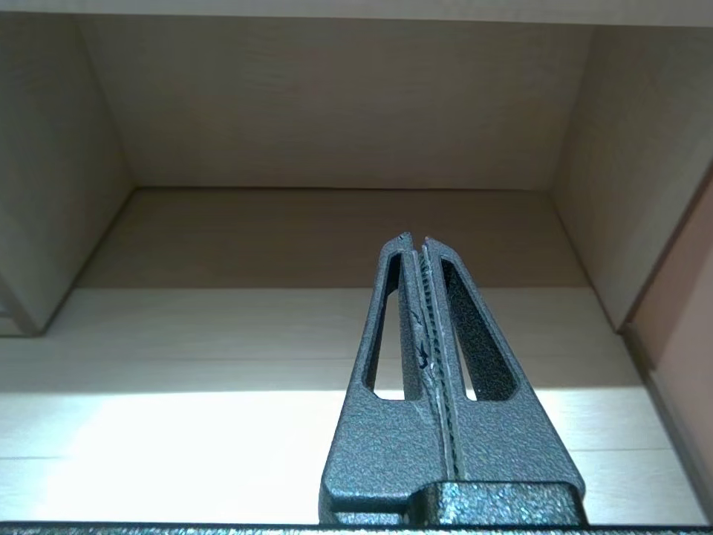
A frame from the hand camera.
Which sits closer to the camera, pixel <467, 201> or pixel <246, 292>, in this frame? pixel <246, 292>
Which sits closer to the camera, pixel <1, 330> or pixel <711, 449>, in this frame? pixel <711, 449>
At what distance from the camera does pixel <288, 116> appear? In centimeters, please. Just the number. 120
Next, the distance between pixel <467, 201> and pixel <1, 330>. In centimeters, please. Just the number. 109
